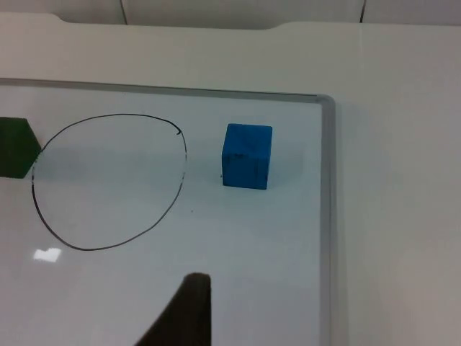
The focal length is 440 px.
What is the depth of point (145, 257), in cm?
42.7
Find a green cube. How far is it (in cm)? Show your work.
Pixel: (16, 147)
Edges: (20, 118), (20, 178)
Apparent size = 178 - 118 = 60 px
Physical size ~ 6.7 cm
Depth = focal length * physical size / apparent size = 440 * 6.7 / 60 = 49.1 cm
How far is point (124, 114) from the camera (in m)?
0.57
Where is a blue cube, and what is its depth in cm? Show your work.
Pixel: (248, 155)
Edges: (243, 187), (248, 124)
Apparent size = sqrt((248 - 243)**2 + (187 - 124)**2) = 63 px
Physical size ~ 6.7 cm
Depth = focal length * physical size / apparent size = 440 * 6.7 / 63 = 46.8 cm
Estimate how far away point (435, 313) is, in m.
0.38
